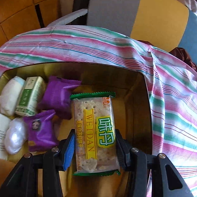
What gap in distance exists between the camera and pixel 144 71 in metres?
0.178

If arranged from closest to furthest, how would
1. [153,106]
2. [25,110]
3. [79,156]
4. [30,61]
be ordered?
[79,156], [25,110], [153,106], [30,61]

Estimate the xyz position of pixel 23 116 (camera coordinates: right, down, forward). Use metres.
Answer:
(-0.116, 0.026, 0.116)

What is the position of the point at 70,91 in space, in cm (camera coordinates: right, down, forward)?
(-4.4, -1.0, 14.6)

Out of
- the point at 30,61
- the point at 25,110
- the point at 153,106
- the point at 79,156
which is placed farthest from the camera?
the point at 30,61

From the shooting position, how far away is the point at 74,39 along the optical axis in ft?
0.799

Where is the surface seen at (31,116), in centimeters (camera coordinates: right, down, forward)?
(-10.0, 2.5, 11.7)

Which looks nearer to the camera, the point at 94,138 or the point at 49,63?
the point at 94,138

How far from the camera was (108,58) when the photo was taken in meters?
0.208

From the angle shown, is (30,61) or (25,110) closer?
(25,110)

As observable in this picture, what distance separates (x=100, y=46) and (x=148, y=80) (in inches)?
5.92

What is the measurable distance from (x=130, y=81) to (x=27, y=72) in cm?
18.5

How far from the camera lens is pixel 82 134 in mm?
100

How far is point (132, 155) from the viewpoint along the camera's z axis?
68 millimetres

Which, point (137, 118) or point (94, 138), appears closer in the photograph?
point (94, 138)

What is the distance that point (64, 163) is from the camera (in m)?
0.060

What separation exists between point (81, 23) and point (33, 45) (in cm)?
62.6

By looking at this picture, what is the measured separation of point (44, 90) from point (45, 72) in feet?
0.108

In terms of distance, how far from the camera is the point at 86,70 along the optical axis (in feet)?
0.460

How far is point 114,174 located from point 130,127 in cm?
7.8

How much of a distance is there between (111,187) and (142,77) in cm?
17.0

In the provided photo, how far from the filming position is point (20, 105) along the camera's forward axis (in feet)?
0.390

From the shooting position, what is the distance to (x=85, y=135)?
0.328 feet
